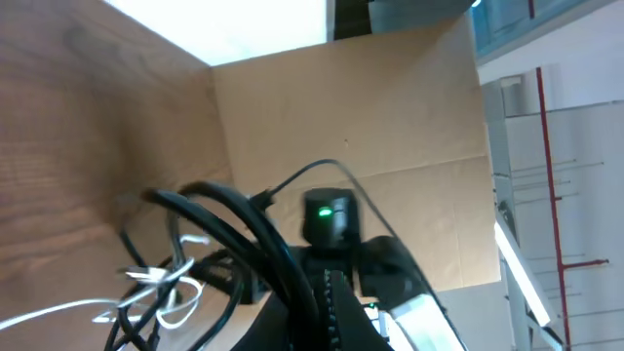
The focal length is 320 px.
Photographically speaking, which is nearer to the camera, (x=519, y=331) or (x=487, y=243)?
(x=487, y=243)

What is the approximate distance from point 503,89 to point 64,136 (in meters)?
3.705

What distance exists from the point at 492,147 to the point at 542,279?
4.532 feet

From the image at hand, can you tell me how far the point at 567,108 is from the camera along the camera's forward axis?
2.599 meters

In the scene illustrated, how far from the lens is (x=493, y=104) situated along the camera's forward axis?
3.268 meters

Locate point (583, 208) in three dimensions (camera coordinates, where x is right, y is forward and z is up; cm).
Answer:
(253.6, 295.4, -30.4)

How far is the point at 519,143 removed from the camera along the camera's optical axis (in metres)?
3.010

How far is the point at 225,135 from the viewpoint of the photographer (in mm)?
971

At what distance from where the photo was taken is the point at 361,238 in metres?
0.382

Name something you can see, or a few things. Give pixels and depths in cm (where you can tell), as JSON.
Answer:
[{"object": "cardboard wall", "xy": [370, 116], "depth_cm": 94.3}, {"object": "black cable", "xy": [255, 229]}]

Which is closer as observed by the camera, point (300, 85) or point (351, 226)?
point (351, 226)

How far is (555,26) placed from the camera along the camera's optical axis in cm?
136.8

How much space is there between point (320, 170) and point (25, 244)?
73.3cm

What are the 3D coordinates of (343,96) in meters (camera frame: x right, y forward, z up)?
(0.087, 0.940, 0.237)

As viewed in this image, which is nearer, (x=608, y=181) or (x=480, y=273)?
(x=480, y=273)

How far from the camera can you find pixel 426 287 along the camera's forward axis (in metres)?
0.375

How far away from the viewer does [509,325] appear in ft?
11.241

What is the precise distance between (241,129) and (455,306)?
3413 mm
